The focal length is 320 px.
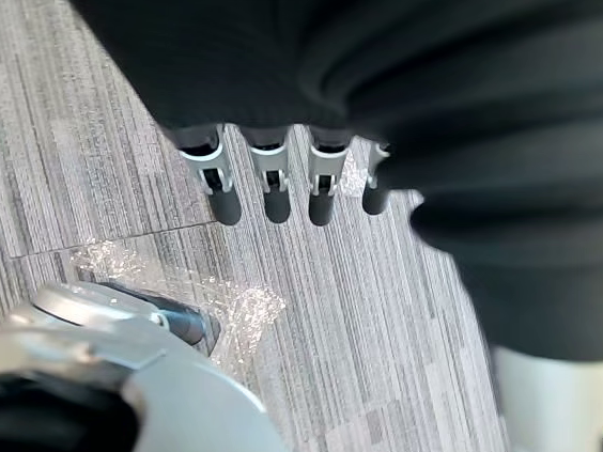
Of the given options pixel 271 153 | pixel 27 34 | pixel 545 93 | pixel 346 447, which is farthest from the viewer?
pixel 346 447

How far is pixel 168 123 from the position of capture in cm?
9.3

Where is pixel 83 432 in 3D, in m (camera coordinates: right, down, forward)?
(-0.077, 0.073, 0.110)

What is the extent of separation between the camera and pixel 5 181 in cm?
43.9

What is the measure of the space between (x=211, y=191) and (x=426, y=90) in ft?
0.387

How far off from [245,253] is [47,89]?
0.356 m

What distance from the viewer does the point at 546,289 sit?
0.055 meters

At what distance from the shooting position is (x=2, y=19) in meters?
0.454

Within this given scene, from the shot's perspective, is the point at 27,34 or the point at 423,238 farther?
the point at 27,34

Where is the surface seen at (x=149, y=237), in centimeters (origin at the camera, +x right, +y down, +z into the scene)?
(-22.7, 1.8, 48.3)

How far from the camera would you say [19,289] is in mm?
432

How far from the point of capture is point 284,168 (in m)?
0.160

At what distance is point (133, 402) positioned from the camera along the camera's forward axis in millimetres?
102

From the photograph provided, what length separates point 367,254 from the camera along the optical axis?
0.620 m

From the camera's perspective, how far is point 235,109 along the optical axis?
0.085m

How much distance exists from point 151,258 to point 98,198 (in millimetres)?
109

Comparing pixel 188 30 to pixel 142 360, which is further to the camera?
pixel 142 360

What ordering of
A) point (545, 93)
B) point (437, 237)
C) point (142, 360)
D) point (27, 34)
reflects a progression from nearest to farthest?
point (545, 93), point (437, 237), point (142, 360), point (27, 34)

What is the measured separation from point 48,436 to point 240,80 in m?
0.130

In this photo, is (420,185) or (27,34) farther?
(27,34)

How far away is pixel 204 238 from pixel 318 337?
0.264 meters

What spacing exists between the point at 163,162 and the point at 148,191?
4.9cm

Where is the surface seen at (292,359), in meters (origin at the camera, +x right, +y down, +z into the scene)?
(-0.016, 0.235, 0.553)
